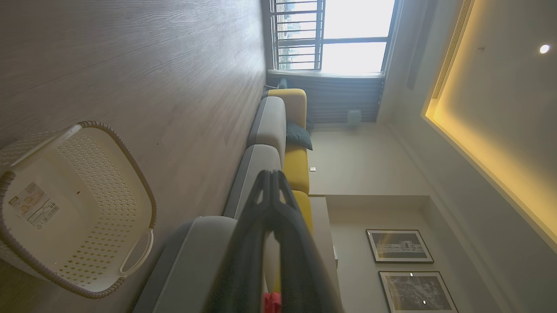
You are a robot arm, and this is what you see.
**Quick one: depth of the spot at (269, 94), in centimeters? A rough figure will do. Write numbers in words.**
Two hundred ninety-one centimetres.

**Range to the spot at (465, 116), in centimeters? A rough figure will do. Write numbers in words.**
Two hundred fifty-two centimetres.

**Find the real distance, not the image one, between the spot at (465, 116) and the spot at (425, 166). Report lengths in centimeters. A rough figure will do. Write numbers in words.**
Seventy-six centimetres.

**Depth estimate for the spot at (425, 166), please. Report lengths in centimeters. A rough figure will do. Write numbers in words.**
Two hundred seventy-nine centimetres.

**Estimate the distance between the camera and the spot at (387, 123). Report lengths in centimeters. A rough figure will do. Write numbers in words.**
Three hundred eighty-three centimetres.

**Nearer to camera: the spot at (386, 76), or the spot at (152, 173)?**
The spot at (152, 173).

